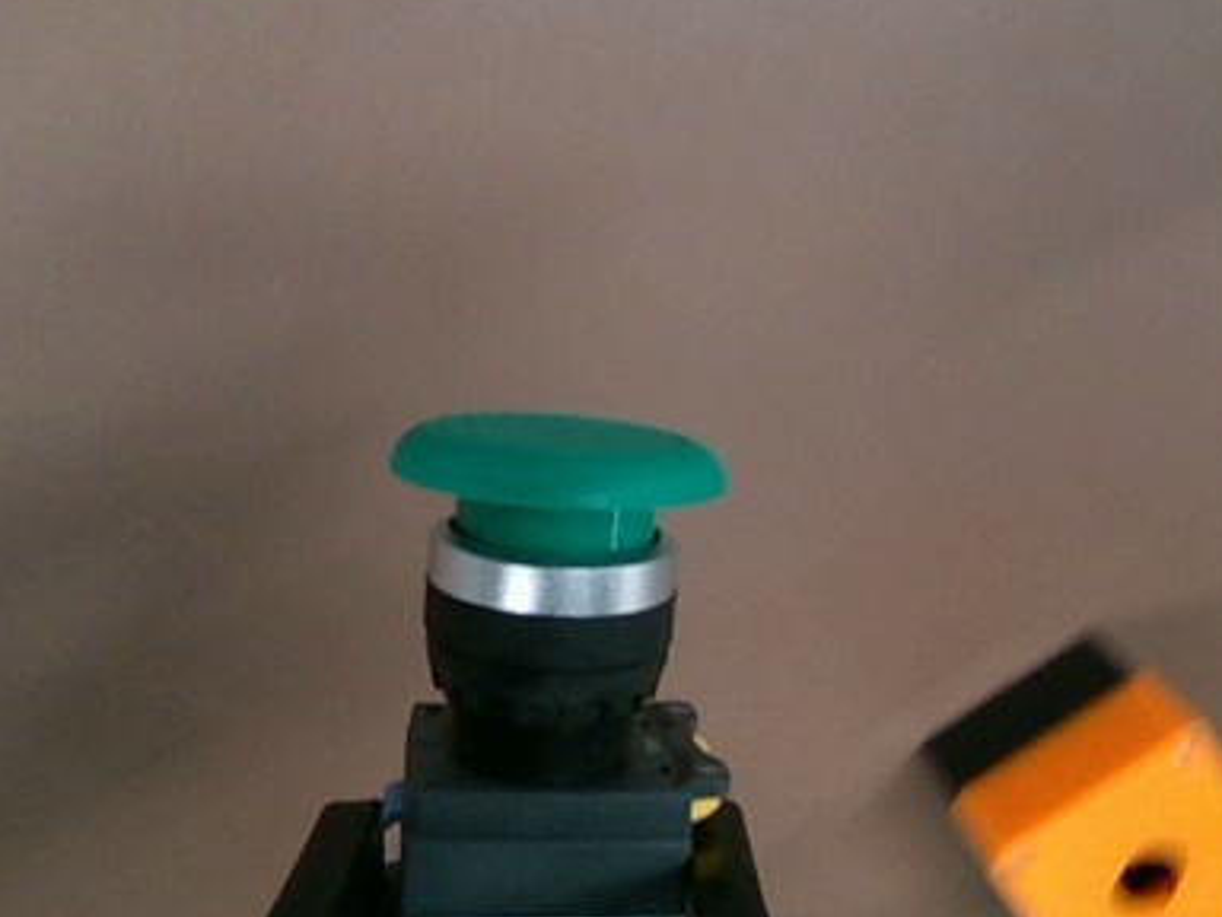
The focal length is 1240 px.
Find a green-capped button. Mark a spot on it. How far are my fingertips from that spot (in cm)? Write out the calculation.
Where the fingertips would meet: at (531, 864), depth ≈ 16.4 cm
Green-capped button: at (552, 488), depth ≈ 12.9 cm
Forward = object depth − fingertip depth = 12.9 − 16.4 = -3.5 cm
Right of the fingertips ≈ 0.5 cm
Down from the fingertips ≈ -5.2 cm
Distance = √(forward² + right² + down²) = √((-3.5)² + 0.5² + (-5.2)²) = 6.3 cm
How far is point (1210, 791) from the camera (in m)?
0.36
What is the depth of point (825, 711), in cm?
40.7
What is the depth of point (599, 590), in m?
0.13
